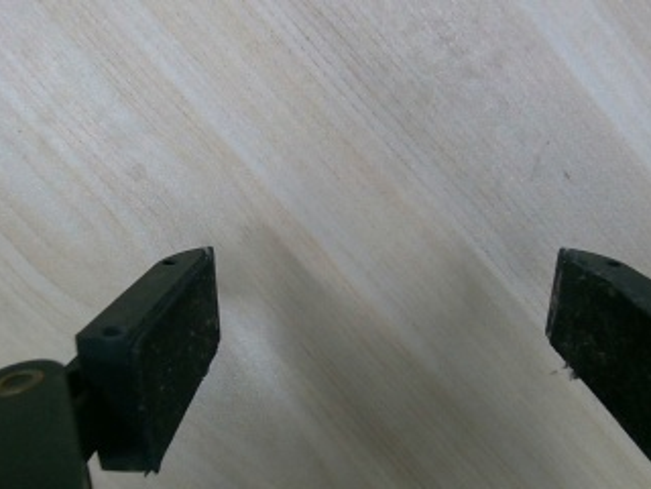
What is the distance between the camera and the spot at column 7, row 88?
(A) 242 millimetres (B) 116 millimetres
B
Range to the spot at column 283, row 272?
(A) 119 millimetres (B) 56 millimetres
A
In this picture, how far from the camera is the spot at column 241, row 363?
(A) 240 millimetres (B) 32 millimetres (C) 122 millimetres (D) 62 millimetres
C
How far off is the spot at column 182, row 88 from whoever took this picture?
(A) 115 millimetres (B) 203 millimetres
A
